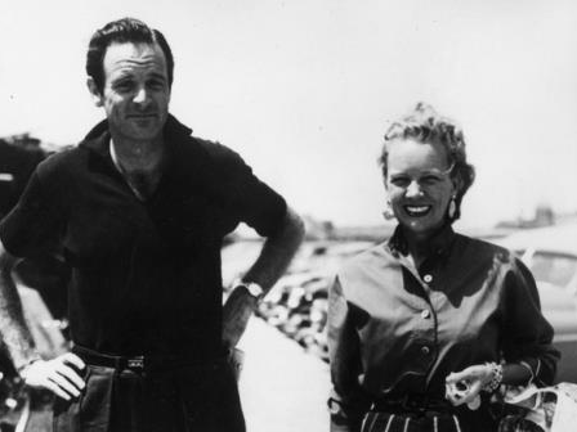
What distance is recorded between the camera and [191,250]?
2.19 metres

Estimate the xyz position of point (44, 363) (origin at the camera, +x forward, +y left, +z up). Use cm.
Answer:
(218, 72, -43)

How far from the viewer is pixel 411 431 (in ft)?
6.36

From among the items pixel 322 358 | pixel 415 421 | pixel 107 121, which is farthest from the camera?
pixel 322 358

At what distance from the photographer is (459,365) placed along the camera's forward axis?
192 centimetres

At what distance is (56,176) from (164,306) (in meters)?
0.50

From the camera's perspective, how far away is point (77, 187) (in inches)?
85.4

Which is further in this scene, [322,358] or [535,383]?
[322,358]

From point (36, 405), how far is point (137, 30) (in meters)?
1.22

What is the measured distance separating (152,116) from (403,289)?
0.88 metres

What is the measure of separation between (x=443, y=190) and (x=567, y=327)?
4579 mm

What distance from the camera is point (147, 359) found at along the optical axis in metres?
2.11

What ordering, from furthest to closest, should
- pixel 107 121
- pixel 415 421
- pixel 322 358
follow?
pixel 322 358 → pixel 107 121 → pixel 415 421

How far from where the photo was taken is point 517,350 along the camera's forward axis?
2.05 metres

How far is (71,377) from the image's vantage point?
2098mm

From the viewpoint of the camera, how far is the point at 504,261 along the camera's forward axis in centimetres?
201

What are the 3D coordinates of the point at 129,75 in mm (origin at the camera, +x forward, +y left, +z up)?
(2174, 466, 413)

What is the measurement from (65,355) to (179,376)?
333 mm

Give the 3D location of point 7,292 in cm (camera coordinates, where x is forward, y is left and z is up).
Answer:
(228, 86, -24)

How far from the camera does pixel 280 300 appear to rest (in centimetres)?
1037

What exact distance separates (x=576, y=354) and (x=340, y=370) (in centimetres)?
467

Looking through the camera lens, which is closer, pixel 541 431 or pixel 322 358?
pixel 541 431

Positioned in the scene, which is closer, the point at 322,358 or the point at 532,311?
the point at 532,311
